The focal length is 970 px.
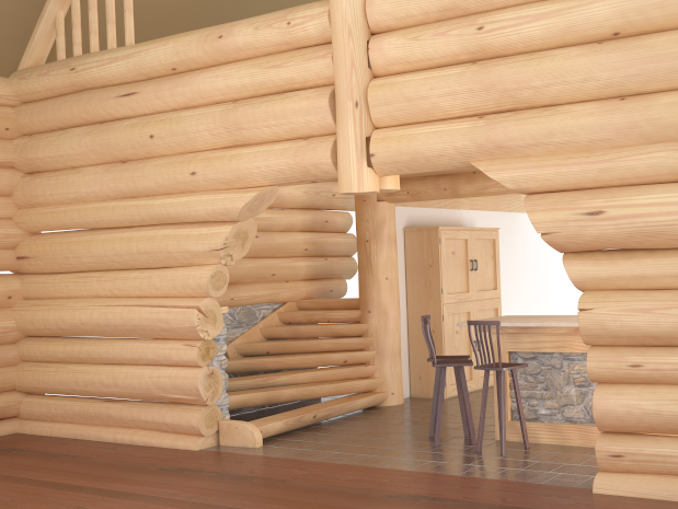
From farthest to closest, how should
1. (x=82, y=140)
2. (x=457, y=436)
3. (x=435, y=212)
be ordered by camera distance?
(x=435, y=212) > (x=82, y=140) > (x=457, y=436)

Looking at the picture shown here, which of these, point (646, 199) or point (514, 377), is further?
point (514, 377)

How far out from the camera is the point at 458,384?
10505mm

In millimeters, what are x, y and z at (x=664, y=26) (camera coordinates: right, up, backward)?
(2571, 1802, -7579)

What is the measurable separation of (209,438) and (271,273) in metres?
3.23

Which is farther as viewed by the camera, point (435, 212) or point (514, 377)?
point (435, 212)

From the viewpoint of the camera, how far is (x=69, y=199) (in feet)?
38.4

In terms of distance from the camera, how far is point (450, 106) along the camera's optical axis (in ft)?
28.2

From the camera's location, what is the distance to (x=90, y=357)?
11.5 metres

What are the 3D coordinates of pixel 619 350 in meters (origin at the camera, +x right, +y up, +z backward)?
(2.26, -0.78, -7.71)

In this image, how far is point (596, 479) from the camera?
304 inches

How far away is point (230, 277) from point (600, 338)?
6.04 metres

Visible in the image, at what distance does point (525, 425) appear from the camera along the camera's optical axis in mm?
9640

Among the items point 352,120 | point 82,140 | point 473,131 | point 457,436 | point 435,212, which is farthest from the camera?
point 435,212

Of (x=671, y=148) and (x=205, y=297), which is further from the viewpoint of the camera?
(x=205, y=297)

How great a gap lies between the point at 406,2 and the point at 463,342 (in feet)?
20.8

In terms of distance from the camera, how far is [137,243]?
11.0m

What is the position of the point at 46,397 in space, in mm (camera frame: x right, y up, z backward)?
(-3576, -1762, -12111)

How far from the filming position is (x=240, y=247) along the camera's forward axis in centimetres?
1058

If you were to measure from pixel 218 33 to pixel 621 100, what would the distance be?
446 cm

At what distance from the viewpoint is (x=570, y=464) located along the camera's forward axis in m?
8.79

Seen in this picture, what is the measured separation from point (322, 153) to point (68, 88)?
3999mm

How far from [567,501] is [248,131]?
193 inches
